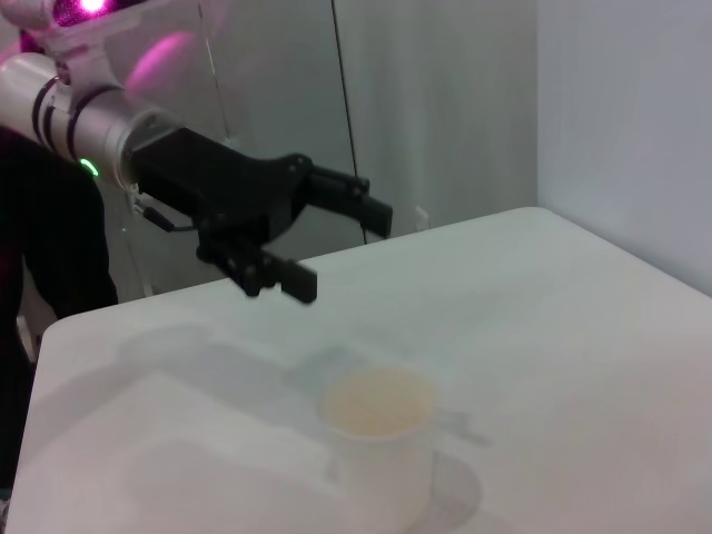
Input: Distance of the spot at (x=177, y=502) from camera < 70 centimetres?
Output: Yes
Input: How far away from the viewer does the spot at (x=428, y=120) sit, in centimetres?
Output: ~128.3 centimetres
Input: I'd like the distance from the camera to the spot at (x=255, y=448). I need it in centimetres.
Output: ~48.8 centimetres
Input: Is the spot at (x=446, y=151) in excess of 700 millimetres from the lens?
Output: Yes
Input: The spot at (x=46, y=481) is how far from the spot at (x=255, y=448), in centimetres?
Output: ~14.8 centimetres
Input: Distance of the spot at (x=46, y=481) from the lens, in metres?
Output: ~0.481 metres
